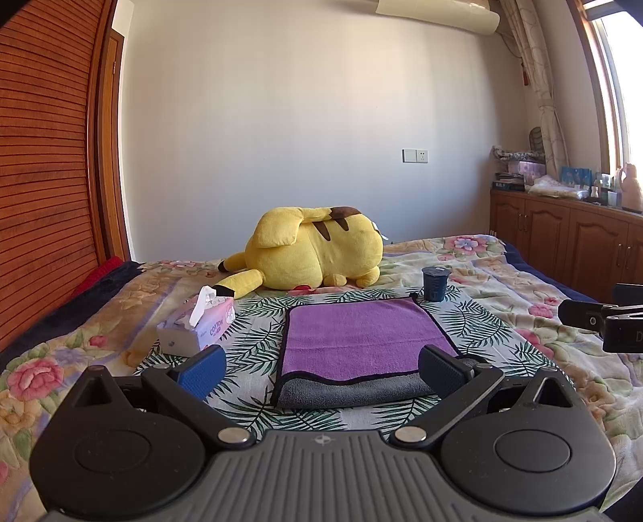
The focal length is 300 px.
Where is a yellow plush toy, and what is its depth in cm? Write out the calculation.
Location: (295, 247)
Edges: (295, 207), (302, 285)
Apparent span = √((302 - 295)² + (285 - 207)²) = 78 px
Real span ≈ 21.2 cm
Depth = focal length × real span / apparent span = 300 × 21.2 / 78 = 81.5 cm
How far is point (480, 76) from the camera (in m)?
1.514
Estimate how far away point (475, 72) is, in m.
1.503
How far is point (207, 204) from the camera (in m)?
1.687
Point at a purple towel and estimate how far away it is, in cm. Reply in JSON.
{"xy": [349, 347], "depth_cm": 47.2}
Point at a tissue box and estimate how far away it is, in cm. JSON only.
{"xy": [181, 341], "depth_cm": 44.1}
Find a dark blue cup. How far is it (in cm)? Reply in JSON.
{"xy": [436, 276], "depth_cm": 61.7}
